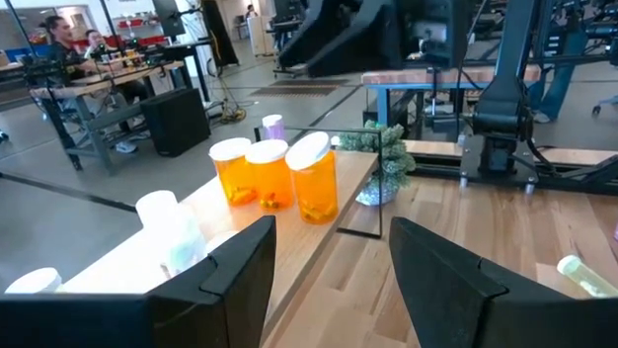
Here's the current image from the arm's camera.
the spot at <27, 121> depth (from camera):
4.620 m
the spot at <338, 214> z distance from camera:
0.324 m
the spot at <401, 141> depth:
0.541 m
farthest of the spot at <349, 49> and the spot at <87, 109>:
The spot at <87, 109>
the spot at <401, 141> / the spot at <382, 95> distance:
1.230 m
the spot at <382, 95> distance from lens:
1.693 m
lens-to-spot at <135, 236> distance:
0.334 m
